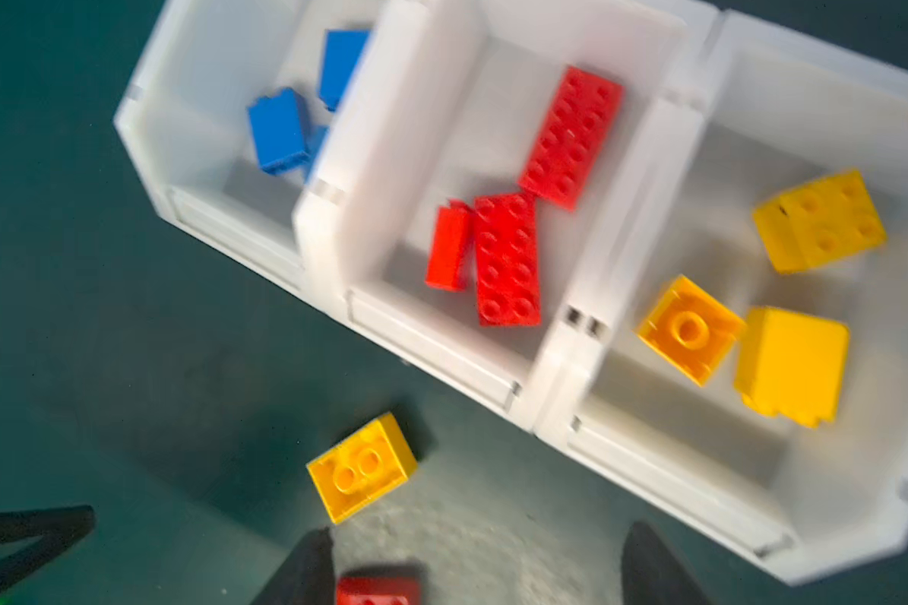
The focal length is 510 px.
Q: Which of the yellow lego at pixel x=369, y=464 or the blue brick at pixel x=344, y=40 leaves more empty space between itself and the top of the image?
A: The yellow lego
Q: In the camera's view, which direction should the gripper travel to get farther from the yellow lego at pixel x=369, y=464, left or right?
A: Right
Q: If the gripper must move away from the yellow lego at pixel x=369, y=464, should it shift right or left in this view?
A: Right
